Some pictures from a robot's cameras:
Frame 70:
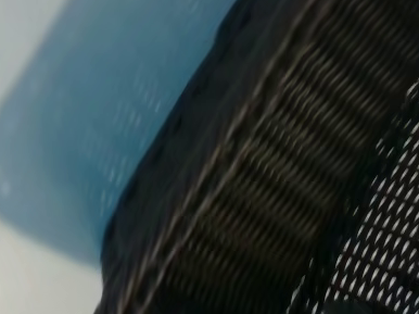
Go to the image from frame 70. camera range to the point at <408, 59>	32.8 cm
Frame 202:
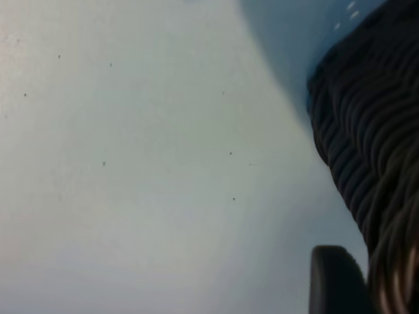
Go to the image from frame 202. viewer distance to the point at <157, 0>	13.5 cm
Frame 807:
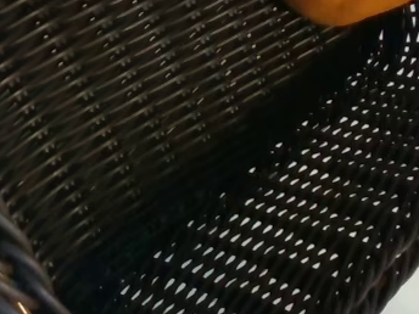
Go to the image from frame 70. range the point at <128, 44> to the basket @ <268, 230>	12.7 cm
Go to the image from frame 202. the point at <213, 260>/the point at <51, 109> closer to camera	the point at <51, 109>
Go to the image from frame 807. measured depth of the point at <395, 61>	31.2 cm
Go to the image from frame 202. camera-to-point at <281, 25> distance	15.3 cm
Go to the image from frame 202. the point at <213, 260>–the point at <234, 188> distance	4.2 cm
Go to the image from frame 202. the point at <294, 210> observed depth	21.4 cm
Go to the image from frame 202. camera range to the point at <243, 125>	17.4 cm
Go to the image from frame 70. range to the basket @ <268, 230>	31.1 cm
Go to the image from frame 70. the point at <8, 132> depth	24.5 cm
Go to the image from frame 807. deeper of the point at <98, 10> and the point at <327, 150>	the point at <327, 150>
